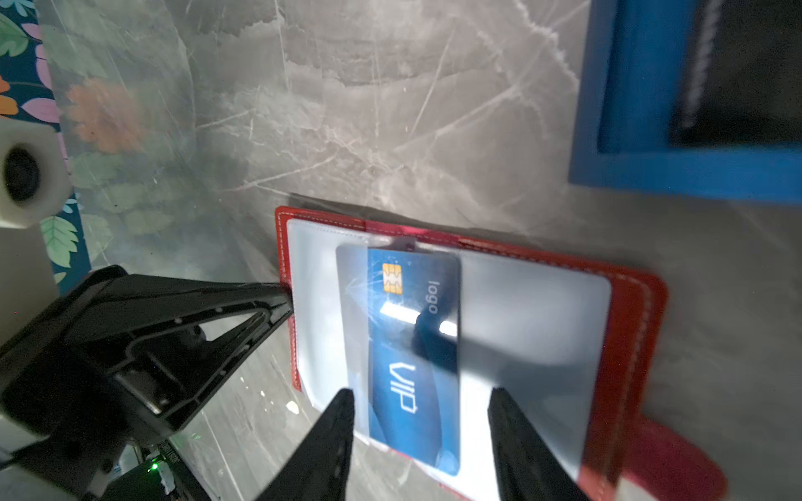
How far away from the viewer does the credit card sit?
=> 112 mm
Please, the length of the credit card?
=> 89 mm
